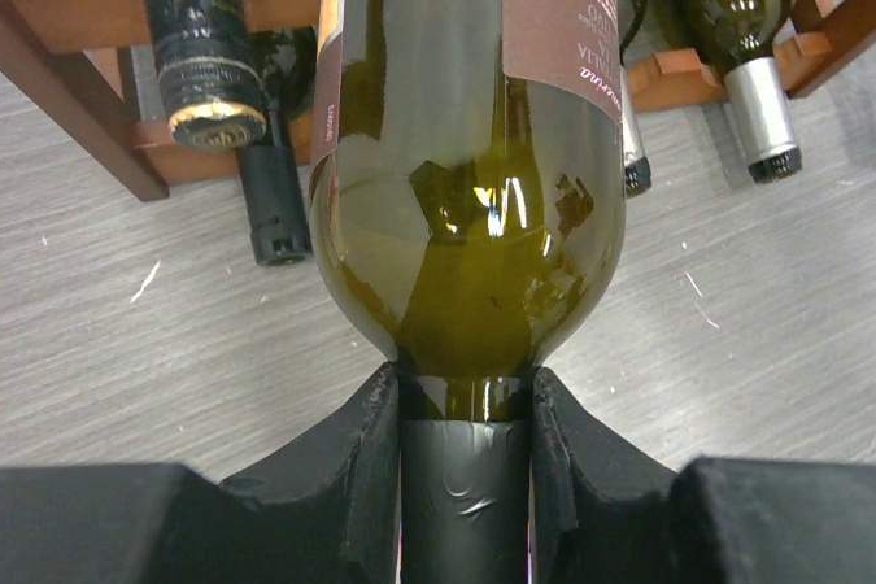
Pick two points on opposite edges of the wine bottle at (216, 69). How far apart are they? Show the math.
Physical size ≈ 2.7 cm
Endpoints: (159, 79), (252, 63)
Size in pixels = √((252 − 159)² + (79 − 63)²) = 94 px
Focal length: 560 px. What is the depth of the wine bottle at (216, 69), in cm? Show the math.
Distance = focal length × physical size ÷ size in pixels = 560 × 2.7 ÷ 94 = 16.1 cm
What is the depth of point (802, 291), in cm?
35.3
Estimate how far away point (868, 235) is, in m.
0.369
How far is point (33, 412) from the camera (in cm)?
27.6
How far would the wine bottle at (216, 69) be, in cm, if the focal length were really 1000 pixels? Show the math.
Distance = focal length × physical size ÷ size in pixels = 1000 × 2.7 ÷ 94 = 28.7 cm
